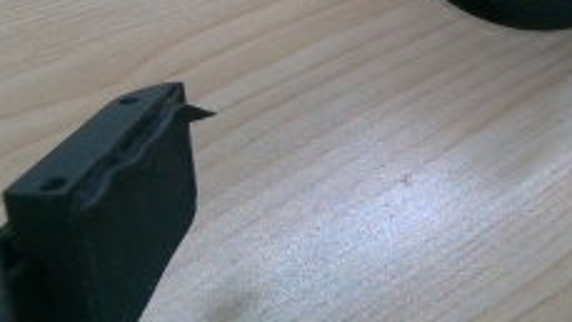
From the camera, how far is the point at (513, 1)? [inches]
About 6.7 in.

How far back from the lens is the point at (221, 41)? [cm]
It's about 17.5 cm away.

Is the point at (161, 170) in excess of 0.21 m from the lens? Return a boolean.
False

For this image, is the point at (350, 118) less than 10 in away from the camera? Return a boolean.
True

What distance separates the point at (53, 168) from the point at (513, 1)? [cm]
roughly 15.1 cm

